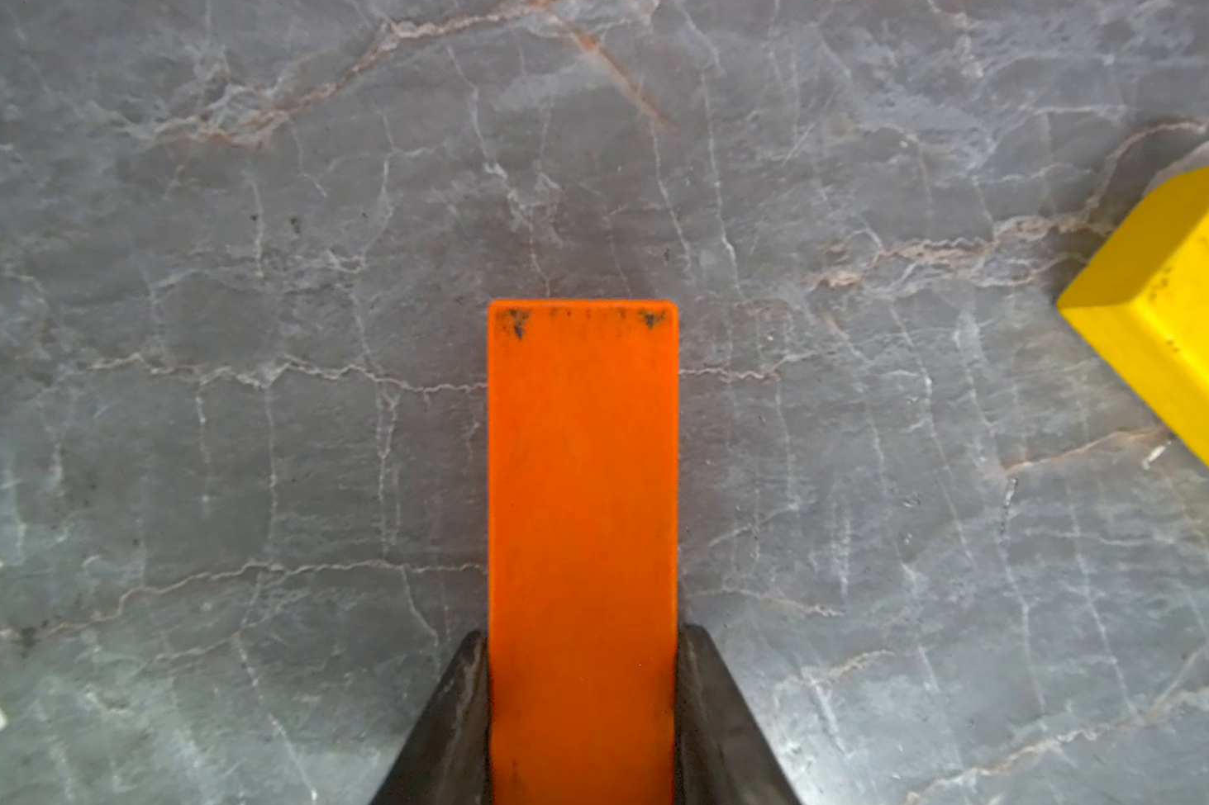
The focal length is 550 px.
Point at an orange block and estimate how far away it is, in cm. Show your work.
Pixel: (602, 412)
Edge pixels: (490, 588), (675, 588)
Size in pixels = 675 - 490 = 185 px
Real size: about 2.6 cm
Distance from the camera = focal length * real size / size in pixels = 550 * 2.6 / 185 = 7.7 cm
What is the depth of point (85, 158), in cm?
8.8
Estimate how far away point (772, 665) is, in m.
0.094
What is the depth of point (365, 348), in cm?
9.0
